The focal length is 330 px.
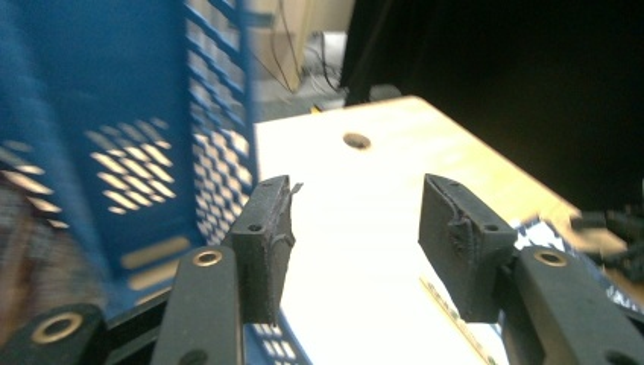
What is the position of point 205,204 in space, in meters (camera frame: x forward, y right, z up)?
(0.282, -0.099, -0.019)

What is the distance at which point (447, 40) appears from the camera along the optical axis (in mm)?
1485

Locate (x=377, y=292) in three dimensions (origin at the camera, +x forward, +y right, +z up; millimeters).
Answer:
(338, 57, -114)

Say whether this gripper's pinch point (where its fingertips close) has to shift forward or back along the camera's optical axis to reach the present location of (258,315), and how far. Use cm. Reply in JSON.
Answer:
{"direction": "back", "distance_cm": 3.7}

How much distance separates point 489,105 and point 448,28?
399mm

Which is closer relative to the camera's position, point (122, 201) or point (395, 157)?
point (122, 201)

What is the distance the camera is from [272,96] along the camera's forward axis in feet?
5.810

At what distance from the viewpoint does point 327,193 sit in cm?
42.9

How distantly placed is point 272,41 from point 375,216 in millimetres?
1423

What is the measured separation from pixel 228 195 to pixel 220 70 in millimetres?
84

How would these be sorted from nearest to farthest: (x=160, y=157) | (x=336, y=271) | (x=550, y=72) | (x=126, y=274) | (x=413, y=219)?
1. (x=160, y=157)
2. (x=126, y=274)
3. (x=336, y=271)
4. (x=413, y=219)
5. (x=550, y=72)

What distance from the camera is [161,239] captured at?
32.0 centimetres

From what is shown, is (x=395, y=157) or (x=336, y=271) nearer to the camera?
(x=336, y=271)

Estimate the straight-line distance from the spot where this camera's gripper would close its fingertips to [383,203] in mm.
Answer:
337

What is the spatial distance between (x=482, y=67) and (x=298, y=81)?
3.058 feet

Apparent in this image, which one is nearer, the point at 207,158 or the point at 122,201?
the point at 207,158

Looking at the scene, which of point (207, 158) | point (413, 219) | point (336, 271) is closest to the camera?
point (207, 158)

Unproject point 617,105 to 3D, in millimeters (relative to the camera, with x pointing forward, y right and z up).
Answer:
(1017, 923, 238)

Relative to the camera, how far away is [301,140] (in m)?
0.504

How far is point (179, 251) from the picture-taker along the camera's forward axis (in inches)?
12.60

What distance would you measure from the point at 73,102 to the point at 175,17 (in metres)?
0.083

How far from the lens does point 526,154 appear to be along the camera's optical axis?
1.296m

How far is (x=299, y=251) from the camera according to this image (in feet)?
1.159

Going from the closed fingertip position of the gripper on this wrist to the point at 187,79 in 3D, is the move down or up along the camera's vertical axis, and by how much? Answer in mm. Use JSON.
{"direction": "up", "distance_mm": 77}

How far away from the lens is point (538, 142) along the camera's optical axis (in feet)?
4.079

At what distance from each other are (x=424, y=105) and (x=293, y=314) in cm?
54.2

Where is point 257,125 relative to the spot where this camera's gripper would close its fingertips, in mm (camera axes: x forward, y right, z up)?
(52, -43, 35)
